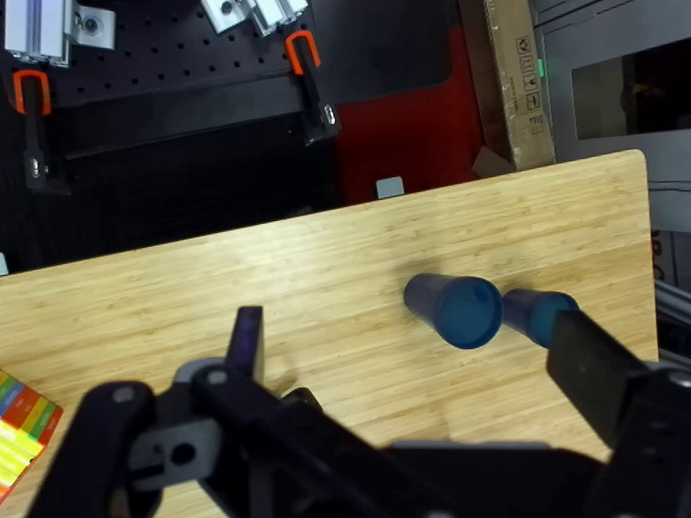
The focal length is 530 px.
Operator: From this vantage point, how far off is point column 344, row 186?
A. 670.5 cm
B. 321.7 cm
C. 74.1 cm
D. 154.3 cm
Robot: D. 154.3 cm
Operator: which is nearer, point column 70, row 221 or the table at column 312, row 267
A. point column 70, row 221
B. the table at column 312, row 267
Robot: B. the table at column 312, row 267
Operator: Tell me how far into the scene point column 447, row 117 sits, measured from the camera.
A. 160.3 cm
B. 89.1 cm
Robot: A. 160.3 cm
